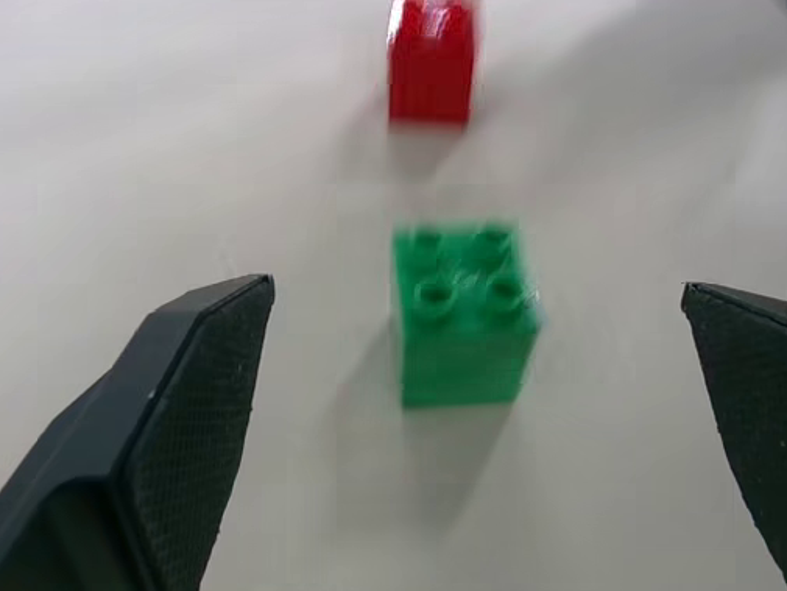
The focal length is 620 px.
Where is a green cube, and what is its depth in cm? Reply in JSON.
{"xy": [465, 298], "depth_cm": 16.0}
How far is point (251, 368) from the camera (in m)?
0.094
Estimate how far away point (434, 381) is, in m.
0.170
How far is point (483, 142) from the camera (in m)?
0.260
